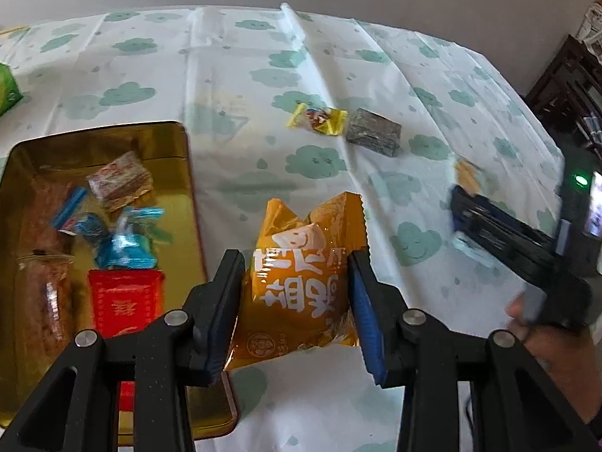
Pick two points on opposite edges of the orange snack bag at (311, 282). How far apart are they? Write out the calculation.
Actual size ≈ 3.6 cm
Edges: (245, 275), (347, 287)
Size in the image = sqrt((347 - 245)^2 + (287 - 275)^2) = 103 px
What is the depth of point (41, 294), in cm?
15.7
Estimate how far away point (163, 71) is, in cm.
36.0
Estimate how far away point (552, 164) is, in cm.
46.3
